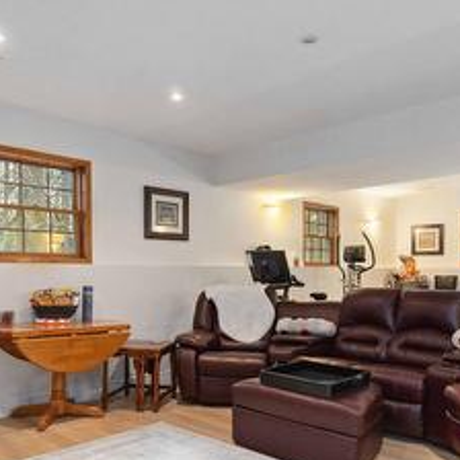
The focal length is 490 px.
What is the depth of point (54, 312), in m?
3.764
